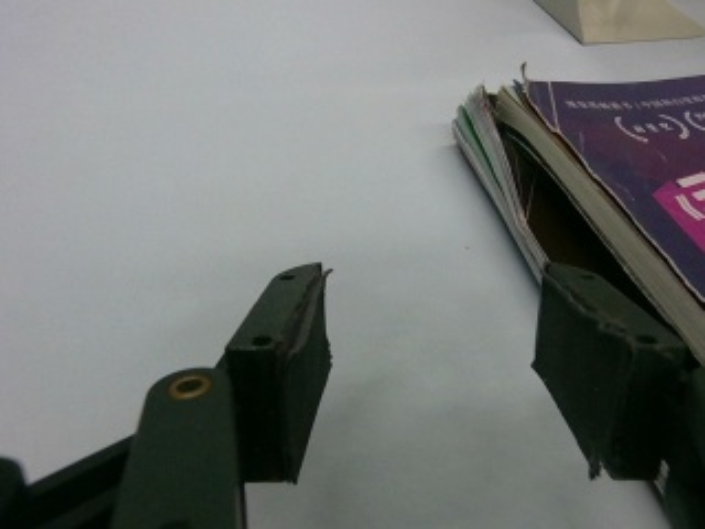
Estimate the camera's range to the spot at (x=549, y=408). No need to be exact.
Approx. 12 centimeters.
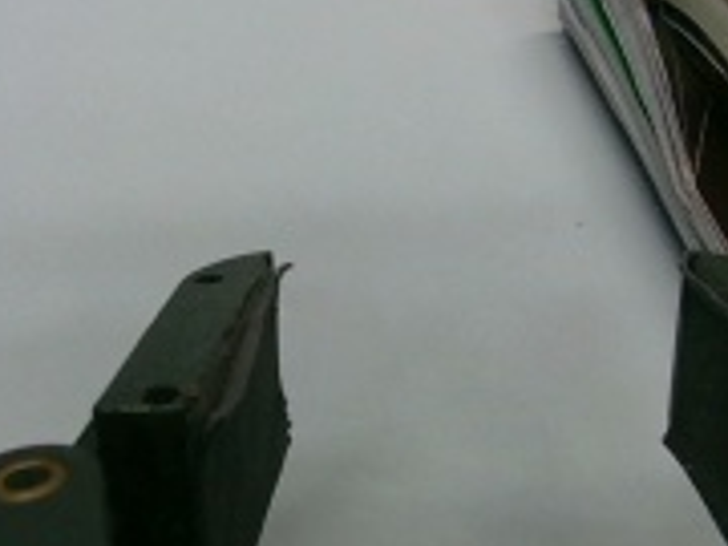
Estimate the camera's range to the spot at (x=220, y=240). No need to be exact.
Approx. 15 centimeters.
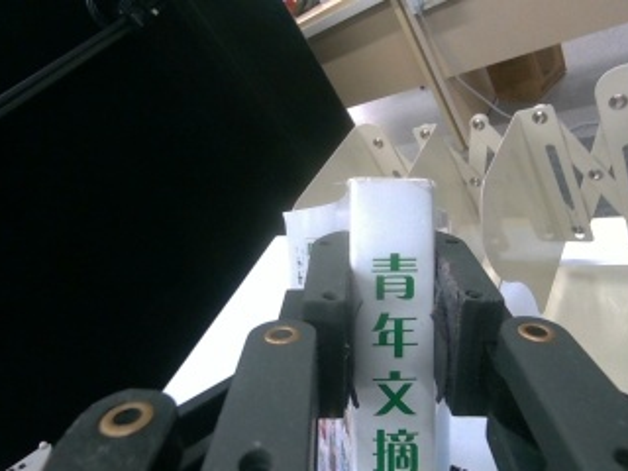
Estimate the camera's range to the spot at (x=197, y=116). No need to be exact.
Approx. 148 centimeters.
